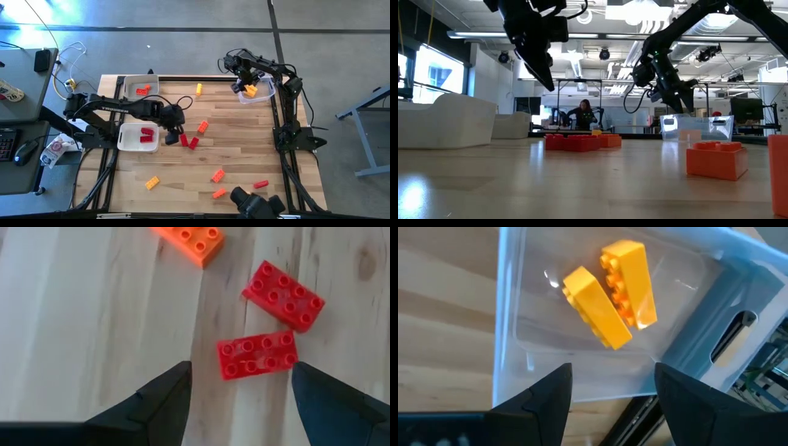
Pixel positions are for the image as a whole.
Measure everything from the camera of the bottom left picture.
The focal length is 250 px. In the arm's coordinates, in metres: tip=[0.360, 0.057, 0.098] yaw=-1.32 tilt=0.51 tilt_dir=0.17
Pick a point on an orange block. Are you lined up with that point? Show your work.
Orange block: pixel (184, 229)
Where the gripper would land: (231, 373)
Error right in the image ≈ -0.040 m
Error up in the image ≈ 0.120 m
Image right, in the arm's axes = (cos(yaw), sin(yaw)) = (cos(-1.32), sin(-1.32)) = (0.248, -0.969)
Image up, in the arm's axes = (-sin(yaw), cos(yaw)) = (0.969, 0.248)
Move = error right · image right + error up · image up = -0.040 · (0.248, -0.969) + 0.120 · (0.969, 0.248) = (0.106, 0.069) m
Target = tip + move = (0.360, 0.057) + (0.106, 0.069) = (0.466, 0.126) m
Length of the move = √(0.106² + 0.069²) = 0.126 m
Lined up (within 0.02 m)? 0.126 ≥ 0.02, so no
